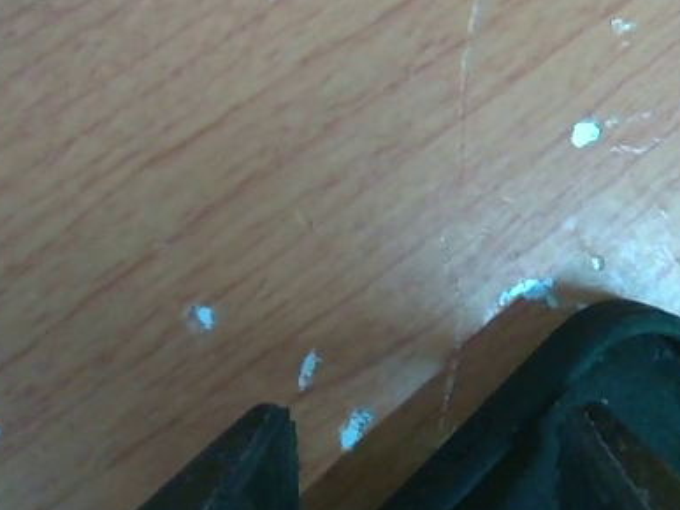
Query: Let me know the depth of the black phone case at (654, 387). Report lengths in cm. Roughly is fine.
Result: 10 cm.
Query: Would the surface at (656, 148) be more than 20 cm from the camera in this shot? True or false?
Result: False.
Query: Distance of the surface at (341, 317) from the lens? Report lengths in cm. Roughly is fine.
Result: 10 cm.
Query: please estimate depth for the surface at (166, 2)
Report lengths in cm. Roughly is fine.
Result: 9 cm.
Query: Tell me the distance from the viewpoint to the surface at (672, 153). Report lengths in cm. Roughly is fine.
Result: 11 cm.
Query: Checking: how far is the surface at (473, 489) from my camera right now? Report lengths in cm. Roughly is fine.
Result: 10 cm.
Query: From the black phone case at (654, 387), how far is the surface at (656, 148)? Report lengths in cm. Roughly is fine.
Result: 4 cm.
Query: Can you tell how far the surface at (99, 236) is from the camera? Report lengths in cm. Roughly is fine.
Result: 10 cm.
